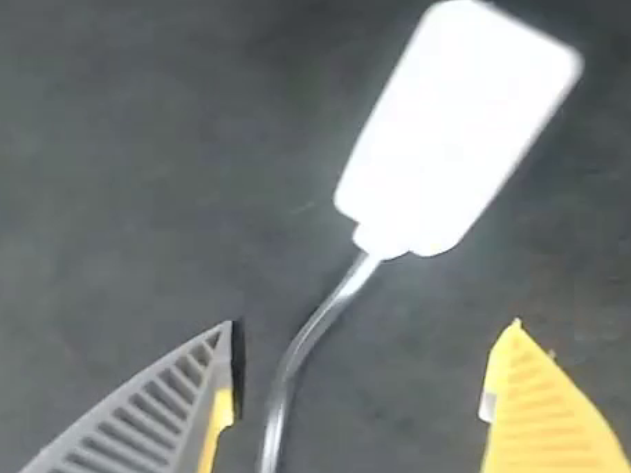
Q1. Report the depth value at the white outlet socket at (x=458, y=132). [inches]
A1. The white outlet socket at (x=458, y=132) sits about 5.8 inches away.

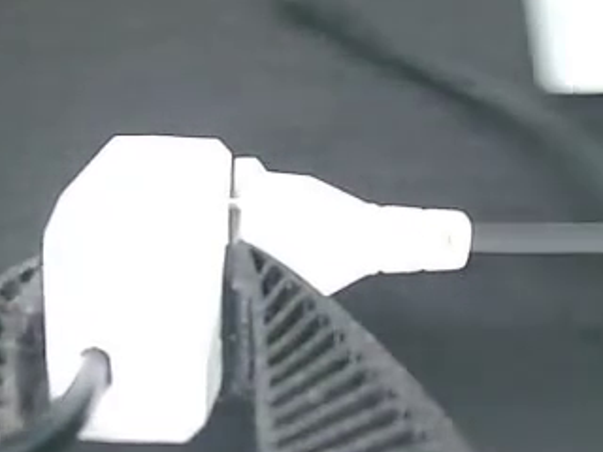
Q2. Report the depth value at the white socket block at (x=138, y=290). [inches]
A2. The white socket block at (x=138, y=290) sits about 4.5 inches away.

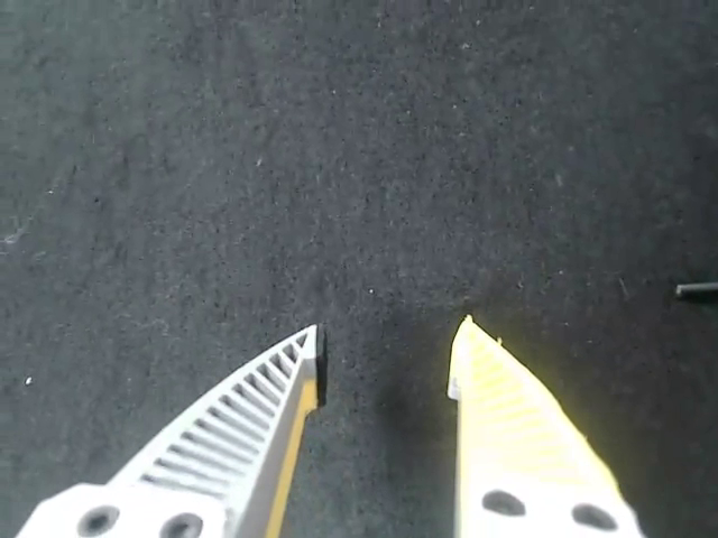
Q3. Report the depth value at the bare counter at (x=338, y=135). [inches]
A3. The bare counter at (x=338, y=135) sits about 6.3 inches away.

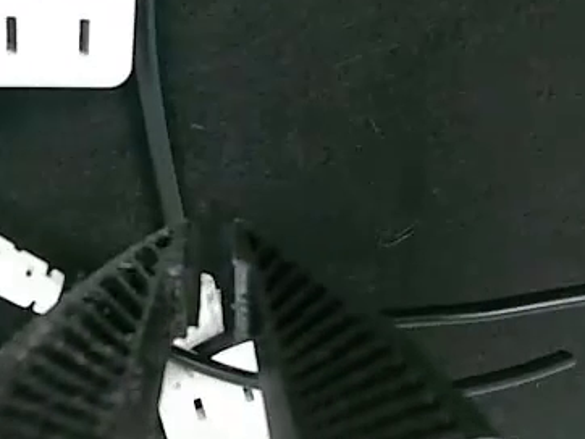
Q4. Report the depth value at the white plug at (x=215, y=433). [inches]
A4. The white plug at (x=215, y=433) sits about 7.2 inches away.

